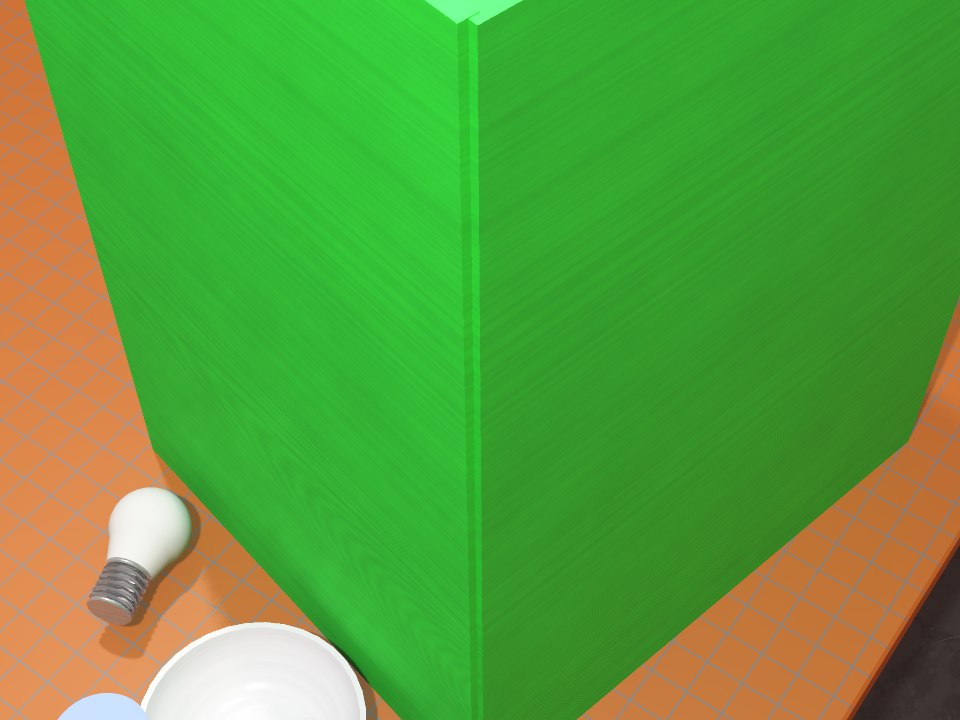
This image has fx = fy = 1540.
1. Of pixel x=450, y=659 and pixel x=173, y=450, is the latter farther from the camera?
Yes
2. So how far away from us is the bulb seen at x=138, y=550 in this picture?
Approx. 81.2 cm
3. Please compute the straight-line distance between pixel x=530, y=665 and the bulb seen at x=138, y=550.
Approx. 23.6 cm
